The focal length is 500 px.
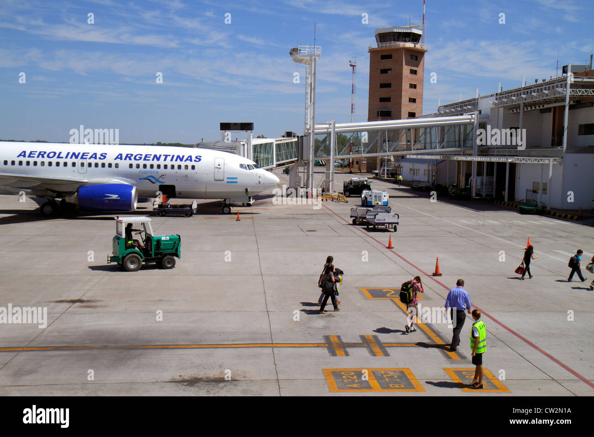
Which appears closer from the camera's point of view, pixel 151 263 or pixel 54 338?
pixel 54 338

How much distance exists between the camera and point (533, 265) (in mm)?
23344

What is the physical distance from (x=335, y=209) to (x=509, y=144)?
84.3ft

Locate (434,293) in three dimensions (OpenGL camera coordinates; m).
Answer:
(5.04, -2.74, -18.19)

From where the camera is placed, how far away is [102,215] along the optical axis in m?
36.0

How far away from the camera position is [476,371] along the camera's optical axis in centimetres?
1043

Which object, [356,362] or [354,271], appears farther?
[354,271]

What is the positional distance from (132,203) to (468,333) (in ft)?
82.7

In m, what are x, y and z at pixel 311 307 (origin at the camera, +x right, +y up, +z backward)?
(0.47, -2.90, -16.16)

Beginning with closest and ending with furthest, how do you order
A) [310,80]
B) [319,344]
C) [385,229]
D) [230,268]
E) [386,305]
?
[319,344]
[386,305]
[230,268]
[385,229]
[310,80]

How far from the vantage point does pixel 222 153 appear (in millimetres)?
37281

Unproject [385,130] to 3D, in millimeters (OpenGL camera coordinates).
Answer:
(10582, 10527, -59000)

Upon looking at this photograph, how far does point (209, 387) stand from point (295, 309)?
603 cm

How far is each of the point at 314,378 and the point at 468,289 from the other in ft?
33.1

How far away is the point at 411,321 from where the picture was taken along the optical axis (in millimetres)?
14078

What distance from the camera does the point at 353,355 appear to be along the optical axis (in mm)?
12188

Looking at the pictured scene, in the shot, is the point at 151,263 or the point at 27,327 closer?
the point at 27,327

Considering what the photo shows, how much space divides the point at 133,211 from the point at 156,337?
2681 cm

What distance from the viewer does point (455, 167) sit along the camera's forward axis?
6931 centimetres

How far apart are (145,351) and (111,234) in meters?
18.0

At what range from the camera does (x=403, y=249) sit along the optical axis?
26.2m

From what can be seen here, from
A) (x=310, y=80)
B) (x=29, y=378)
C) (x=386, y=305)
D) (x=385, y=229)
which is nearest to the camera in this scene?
(x=29, y=378)

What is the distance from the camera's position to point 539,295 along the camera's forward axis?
59.6ft
